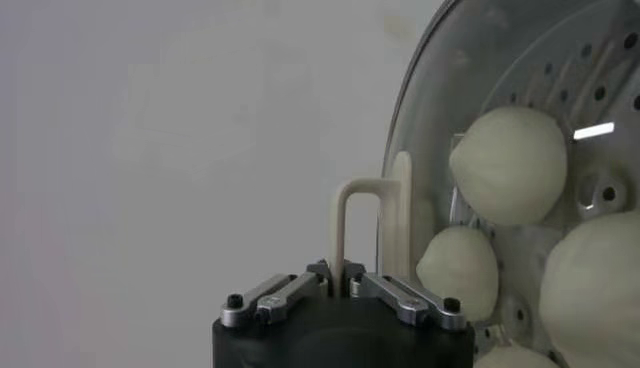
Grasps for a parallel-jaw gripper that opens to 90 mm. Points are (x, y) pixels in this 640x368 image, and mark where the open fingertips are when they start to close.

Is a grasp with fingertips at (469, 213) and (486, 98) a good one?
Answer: No

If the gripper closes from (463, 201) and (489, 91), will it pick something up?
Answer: No

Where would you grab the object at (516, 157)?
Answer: [[489, 226], [529, 101]]

